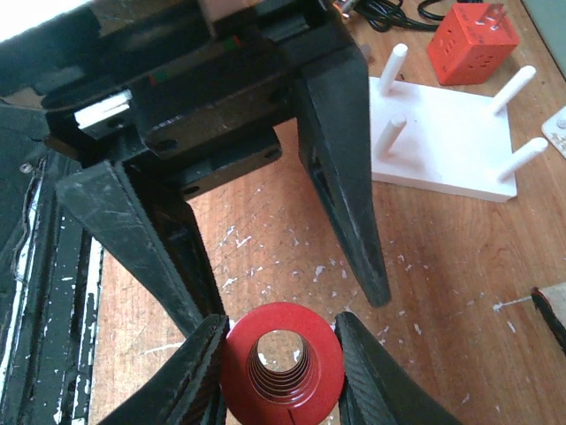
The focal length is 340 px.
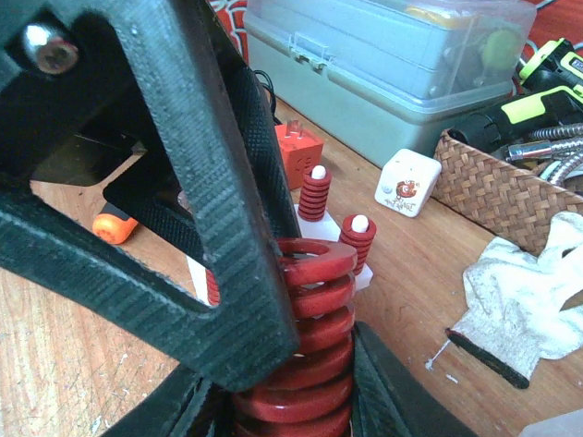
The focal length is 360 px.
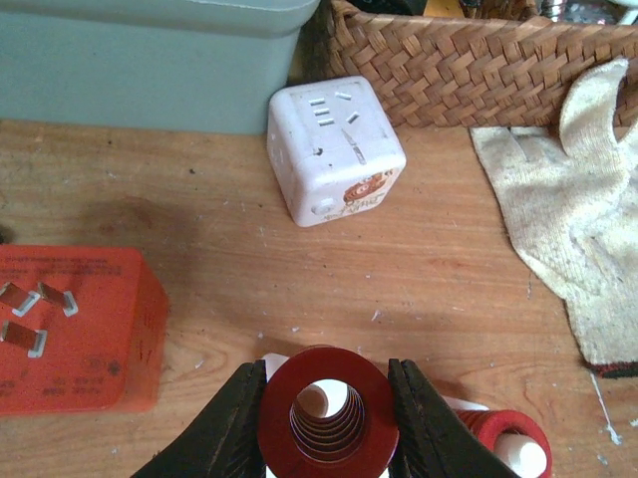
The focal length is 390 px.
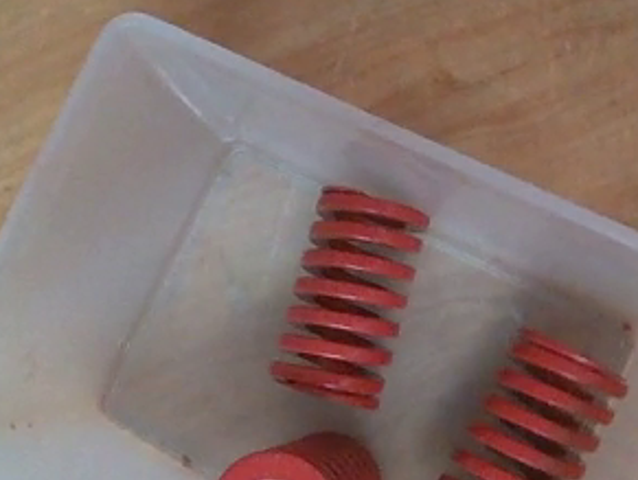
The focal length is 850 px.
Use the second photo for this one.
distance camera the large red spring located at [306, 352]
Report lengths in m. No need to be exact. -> 0.07
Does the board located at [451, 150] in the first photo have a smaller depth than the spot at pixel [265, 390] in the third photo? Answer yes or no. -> no
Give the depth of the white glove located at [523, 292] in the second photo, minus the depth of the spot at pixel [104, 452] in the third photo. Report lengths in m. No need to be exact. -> 0.16
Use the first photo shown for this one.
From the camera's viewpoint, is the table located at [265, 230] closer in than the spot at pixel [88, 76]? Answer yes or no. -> no
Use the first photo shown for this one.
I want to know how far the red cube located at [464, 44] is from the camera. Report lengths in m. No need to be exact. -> 0.35
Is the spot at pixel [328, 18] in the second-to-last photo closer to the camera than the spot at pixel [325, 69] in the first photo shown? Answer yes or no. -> no
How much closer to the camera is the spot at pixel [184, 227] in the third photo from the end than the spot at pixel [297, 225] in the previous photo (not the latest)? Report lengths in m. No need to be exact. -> 0.11
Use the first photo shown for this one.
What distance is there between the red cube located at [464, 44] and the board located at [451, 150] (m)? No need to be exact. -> 0.11
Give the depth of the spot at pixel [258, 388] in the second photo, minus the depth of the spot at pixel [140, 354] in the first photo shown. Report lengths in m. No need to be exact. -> -0.20
